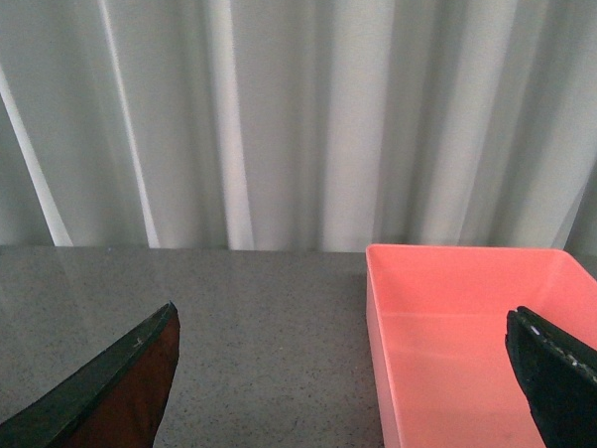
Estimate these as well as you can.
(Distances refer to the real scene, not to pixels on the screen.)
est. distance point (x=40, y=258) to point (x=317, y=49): 53.3 cm
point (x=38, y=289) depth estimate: 55.9 cm
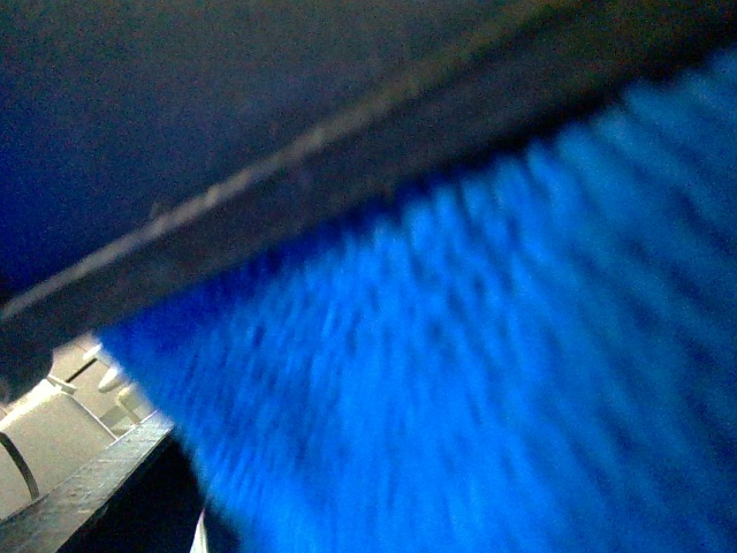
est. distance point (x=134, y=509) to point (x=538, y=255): 6.9 cm
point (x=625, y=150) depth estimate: 4.1 cm
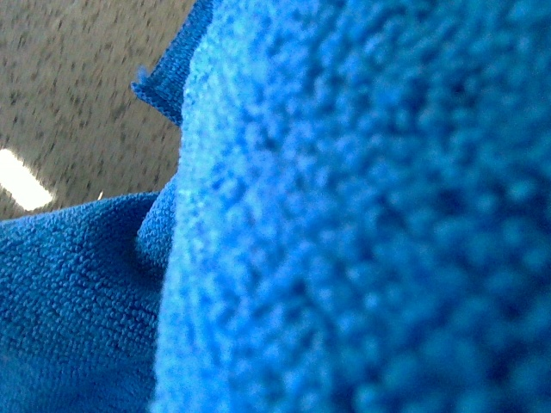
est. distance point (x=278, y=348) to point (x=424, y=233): 3.6 cm
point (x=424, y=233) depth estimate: 6.5 cm
